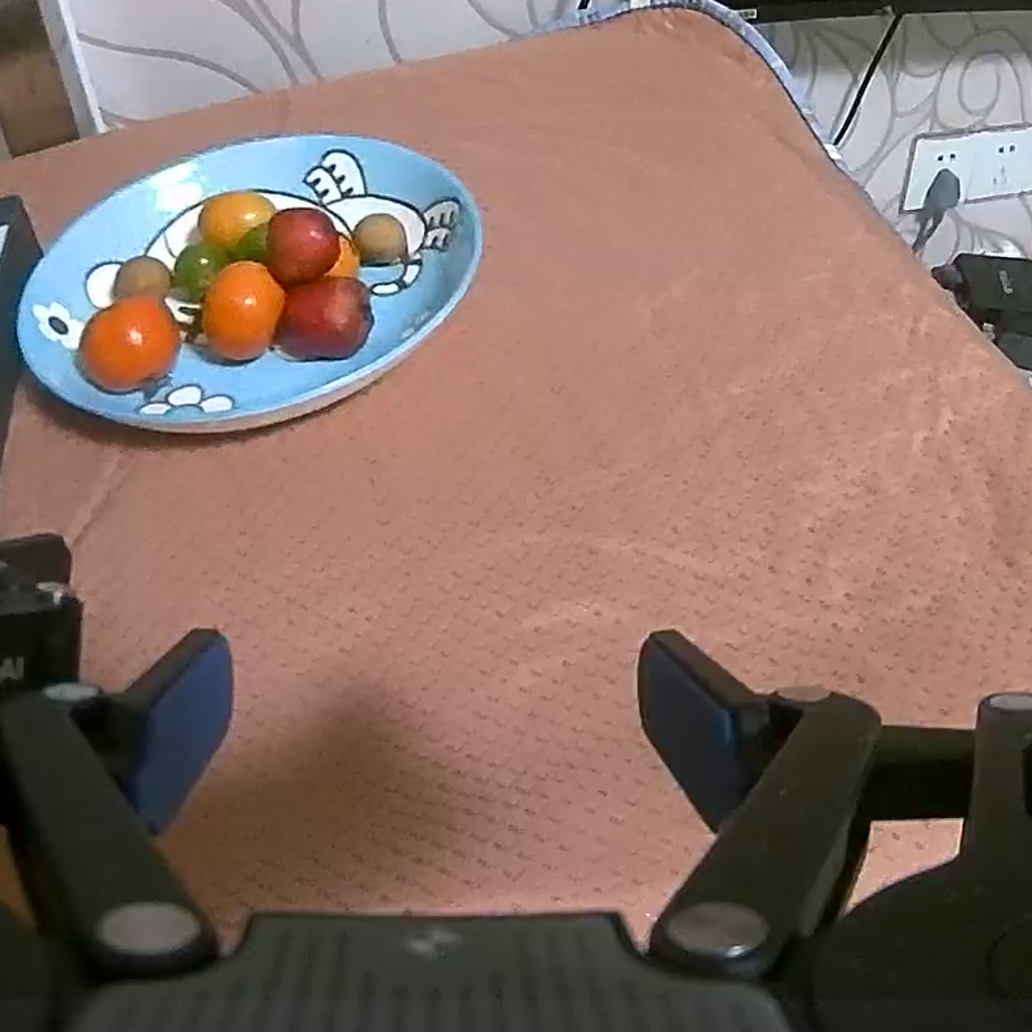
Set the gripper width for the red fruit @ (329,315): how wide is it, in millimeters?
36 millimeters
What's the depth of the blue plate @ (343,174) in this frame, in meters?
0.471 meters
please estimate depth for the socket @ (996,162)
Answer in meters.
0.897 meters
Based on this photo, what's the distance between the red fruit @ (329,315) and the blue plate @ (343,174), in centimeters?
12.9 centimeters
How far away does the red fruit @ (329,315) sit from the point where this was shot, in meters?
0.371 meters
